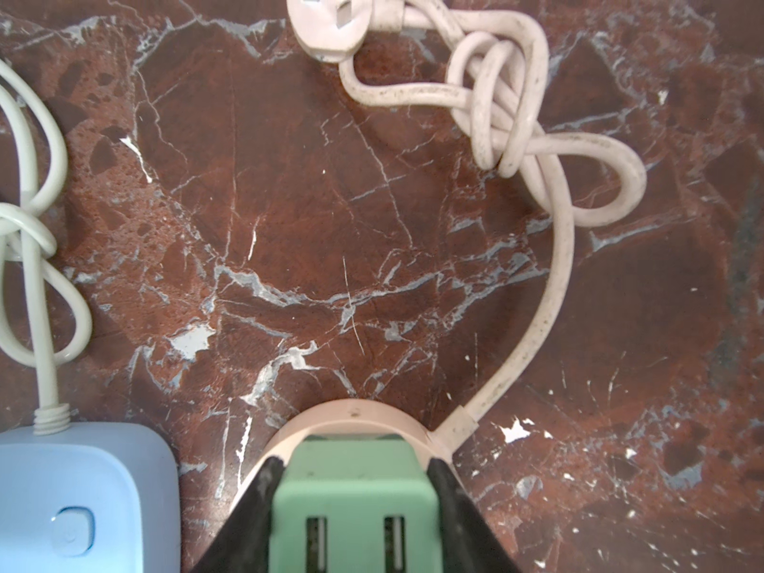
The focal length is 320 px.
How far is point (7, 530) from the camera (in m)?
0.124
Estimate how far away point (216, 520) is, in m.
0.151
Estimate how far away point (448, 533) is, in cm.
7.0
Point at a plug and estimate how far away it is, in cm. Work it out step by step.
Location: (329, 22)
Opposite edges: (294, 31), (366, 31)
Apparent size = 366 - 294 = 72 px
True size ≈ 3.0 cm
Distance = focal length × true size / apparent size = 320 × 3.0 / 72 = 13.3 cm
